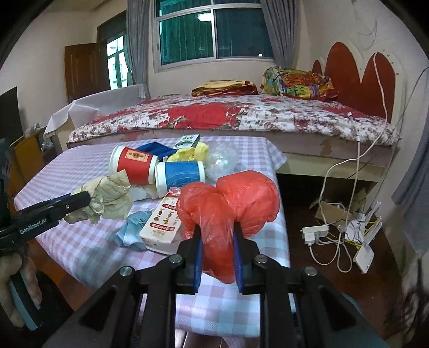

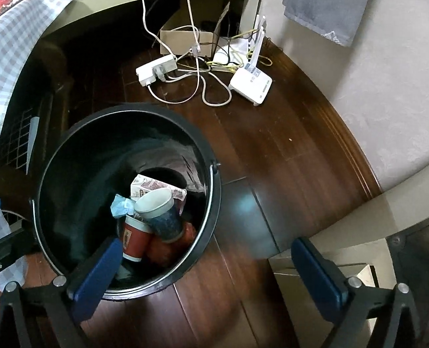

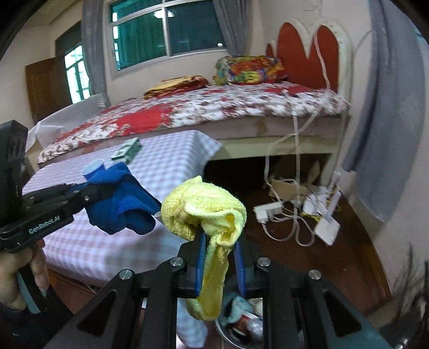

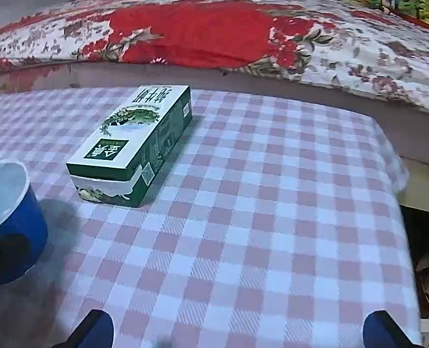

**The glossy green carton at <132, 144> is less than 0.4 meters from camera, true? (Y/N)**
Y

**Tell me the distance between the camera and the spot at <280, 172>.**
0.24 meters

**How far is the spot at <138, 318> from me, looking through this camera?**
0.15 meters

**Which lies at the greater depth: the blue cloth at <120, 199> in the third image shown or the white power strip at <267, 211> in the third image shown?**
the white power strip

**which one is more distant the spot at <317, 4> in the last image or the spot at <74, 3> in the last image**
the spot at <74, 3> in the last image

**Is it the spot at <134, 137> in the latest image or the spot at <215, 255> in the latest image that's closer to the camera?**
the spot at <215, 255> in the latest image

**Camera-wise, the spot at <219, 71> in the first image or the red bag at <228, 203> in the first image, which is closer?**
the red bag at <228, 203> in the first image

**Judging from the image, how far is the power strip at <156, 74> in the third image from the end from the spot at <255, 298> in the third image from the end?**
0.68 meters

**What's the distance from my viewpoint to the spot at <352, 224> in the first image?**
0.63 meters

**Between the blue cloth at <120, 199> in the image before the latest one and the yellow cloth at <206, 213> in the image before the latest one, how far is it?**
0.11 meters

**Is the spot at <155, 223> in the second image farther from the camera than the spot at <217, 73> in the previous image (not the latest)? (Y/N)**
N

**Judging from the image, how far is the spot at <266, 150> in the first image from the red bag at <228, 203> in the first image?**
0.36 meters

